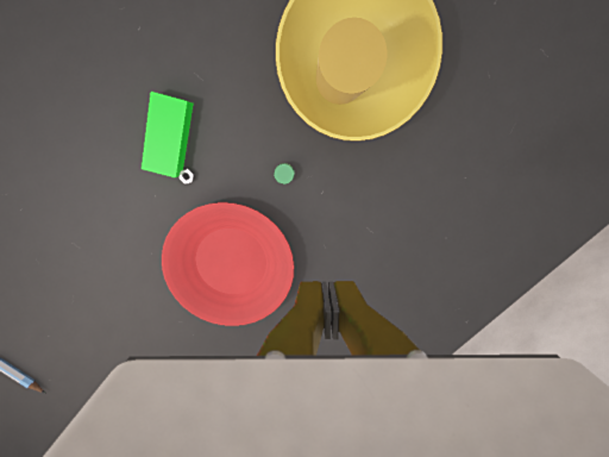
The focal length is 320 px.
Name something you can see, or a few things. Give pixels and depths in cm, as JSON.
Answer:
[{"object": "nut", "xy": [183, 179], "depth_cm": 33.8}, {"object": "pencil", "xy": [19, 376], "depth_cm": 40.7}, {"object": "plate", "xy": [227, 264], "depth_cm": 36.6}, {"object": "bowl", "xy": [397, 81], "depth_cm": 30.7}, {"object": "block", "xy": [167, 135], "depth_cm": 31.5}, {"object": "cylinder", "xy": [350, 60], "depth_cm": 22.5}]

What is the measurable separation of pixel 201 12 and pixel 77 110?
158 mm

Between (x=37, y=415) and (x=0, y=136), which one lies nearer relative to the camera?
(x=0, y=136)

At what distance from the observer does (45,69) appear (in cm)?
31.6

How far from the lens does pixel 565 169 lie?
33.6 centimetres

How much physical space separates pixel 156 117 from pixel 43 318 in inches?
11.40

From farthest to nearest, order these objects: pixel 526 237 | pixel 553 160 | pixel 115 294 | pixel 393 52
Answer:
pixel 115 294 → pixel 526 237 → pixel 553 160 → pixel 393 52

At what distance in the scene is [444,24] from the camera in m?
0.301

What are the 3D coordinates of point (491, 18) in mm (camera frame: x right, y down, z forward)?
(173, -194, 299)

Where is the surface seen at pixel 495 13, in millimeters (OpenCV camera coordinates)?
(175, -197, 298)

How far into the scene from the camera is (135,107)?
325mm

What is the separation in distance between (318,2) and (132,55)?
0.597ft

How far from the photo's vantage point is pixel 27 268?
0.375m

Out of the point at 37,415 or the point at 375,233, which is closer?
the point at 375,233

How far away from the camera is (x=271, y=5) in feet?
0.979

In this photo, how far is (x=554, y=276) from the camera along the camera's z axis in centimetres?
47.8

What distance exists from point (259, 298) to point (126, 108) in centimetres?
24.1

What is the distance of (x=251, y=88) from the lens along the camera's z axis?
1.044 ft
